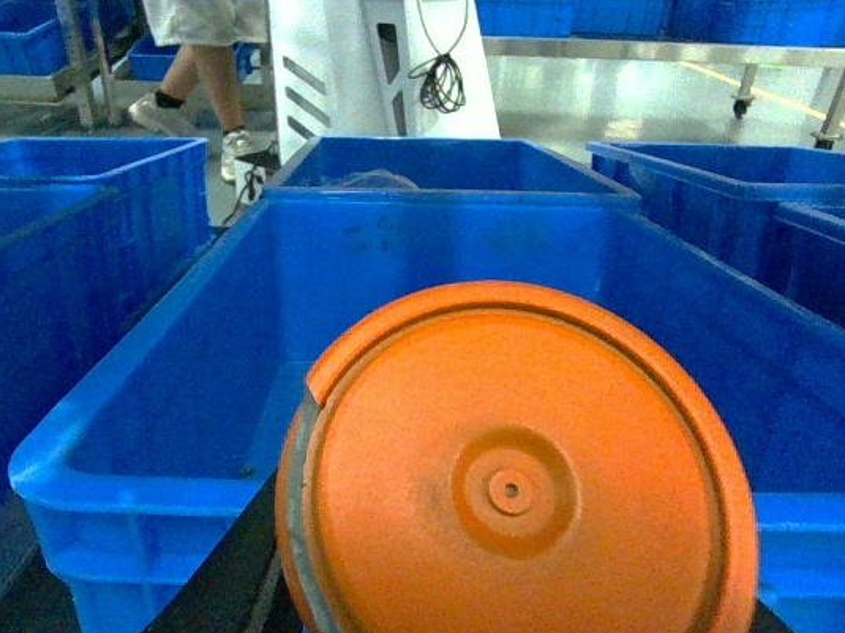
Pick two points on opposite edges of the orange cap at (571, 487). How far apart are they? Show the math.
True span: about 4.8 cm
Edges: (278, 487), (747, 487)
Span in the image = 747 - 278 = 469 px
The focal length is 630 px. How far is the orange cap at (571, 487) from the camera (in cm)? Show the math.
Distance = focal length * true span / span in the image = 630 * 4.8 / 469 = 6.4 cm
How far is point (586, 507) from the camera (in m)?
0.062
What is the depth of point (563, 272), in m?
0.584
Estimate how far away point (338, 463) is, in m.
0.065
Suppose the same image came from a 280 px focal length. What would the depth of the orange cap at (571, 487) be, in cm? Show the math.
Distance = focal length * true span / span in the image = 280 * 4.8 / 469 = 2.9 cm
